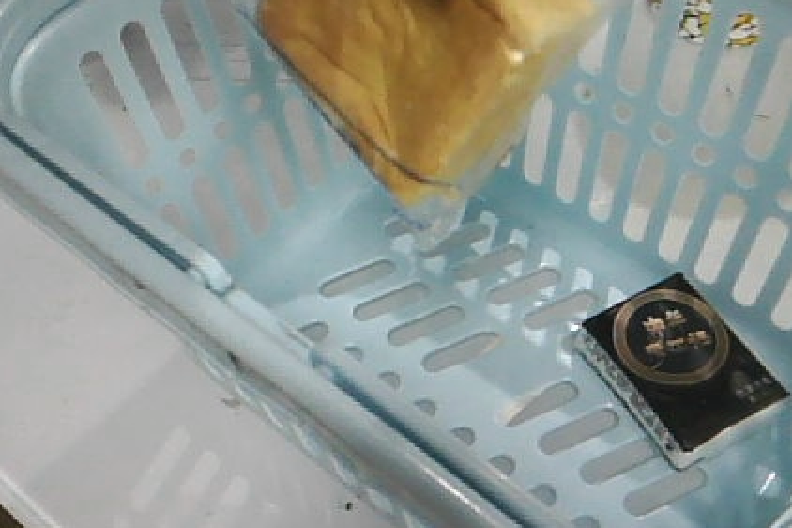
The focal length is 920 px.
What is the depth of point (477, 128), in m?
0.253
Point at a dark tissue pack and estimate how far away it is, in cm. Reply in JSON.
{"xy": [663, 350], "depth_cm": 39.0}
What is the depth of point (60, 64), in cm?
30.6
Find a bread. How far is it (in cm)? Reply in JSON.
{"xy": [428, 77], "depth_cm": 25.0}
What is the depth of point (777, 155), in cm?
34.5
